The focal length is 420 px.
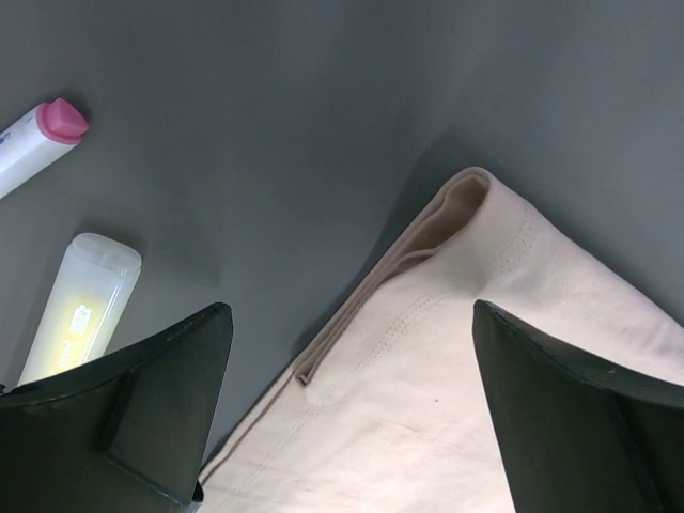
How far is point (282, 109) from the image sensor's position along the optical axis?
126 millimetres

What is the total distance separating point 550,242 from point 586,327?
54mm

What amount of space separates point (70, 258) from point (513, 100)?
5.96 inches

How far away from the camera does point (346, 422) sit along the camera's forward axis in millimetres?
207

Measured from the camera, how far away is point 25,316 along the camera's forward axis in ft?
0.52

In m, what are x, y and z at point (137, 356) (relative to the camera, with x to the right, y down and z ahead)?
(-0.048, 0.023, 0.094)

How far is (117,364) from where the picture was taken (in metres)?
0.09

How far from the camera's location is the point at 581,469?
77 millimetres

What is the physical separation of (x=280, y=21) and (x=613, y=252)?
0.15m

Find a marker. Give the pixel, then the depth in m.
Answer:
[39, 139], 0.114 m

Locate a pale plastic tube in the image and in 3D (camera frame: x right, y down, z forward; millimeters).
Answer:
(80,305), at (-91, 16, 141)

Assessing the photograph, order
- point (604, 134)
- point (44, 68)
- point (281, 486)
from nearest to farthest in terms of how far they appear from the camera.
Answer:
point (44, 68) → point (604, 134) → point (281, 486)

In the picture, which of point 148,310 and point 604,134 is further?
point 148,310

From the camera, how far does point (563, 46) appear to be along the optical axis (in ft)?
0.40

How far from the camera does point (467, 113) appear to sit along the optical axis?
0.13 m

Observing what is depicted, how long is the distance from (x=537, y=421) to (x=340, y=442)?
0.463ft

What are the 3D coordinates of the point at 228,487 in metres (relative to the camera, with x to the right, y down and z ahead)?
(-0.066, 0.128, 0.229)

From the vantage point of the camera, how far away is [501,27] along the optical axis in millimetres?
119

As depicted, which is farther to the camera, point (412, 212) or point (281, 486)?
point (281, 486)
